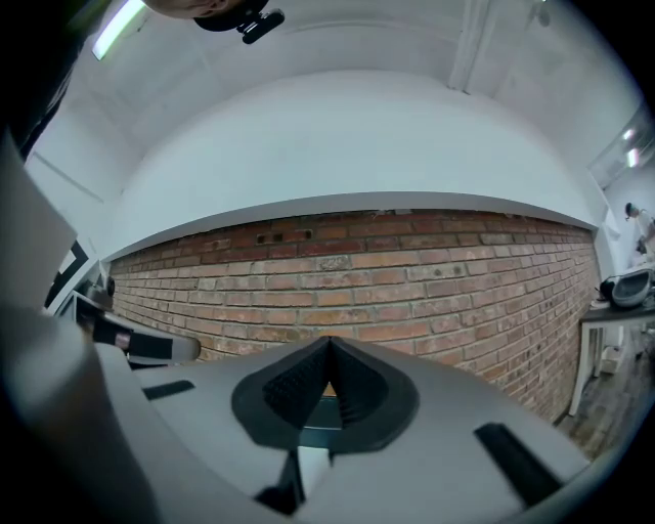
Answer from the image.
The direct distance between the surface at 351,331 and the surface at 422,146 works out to 28.4 in.
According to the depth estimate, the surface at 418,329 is 16.9 in from the camera.
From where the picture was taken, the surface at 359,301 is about 18.7 in away.
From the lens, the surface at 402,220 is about 21.1 in away.
